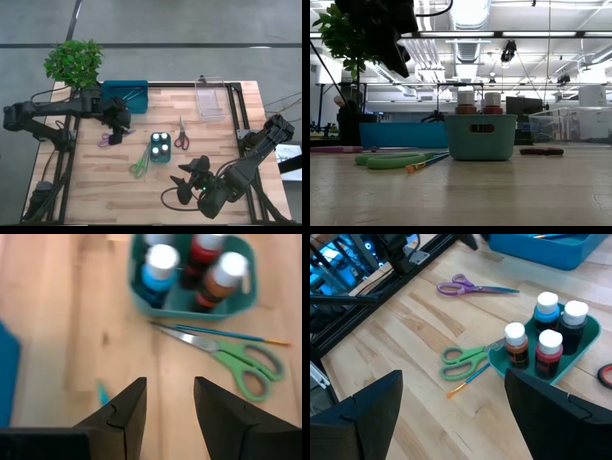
- In the eye-in-hand camera, how far vertically is the thin brush @ (466, 380) from the gripper's approach line (cm)?
- 13.9 cm down.
- quick check: the thin brush @ (466, 380) left or right of the tool tip
- Right.
- Along the approach axis, how far is the thin brush @ (466, 380) ahead of the jaws (cm)?
- 23.5 cm.
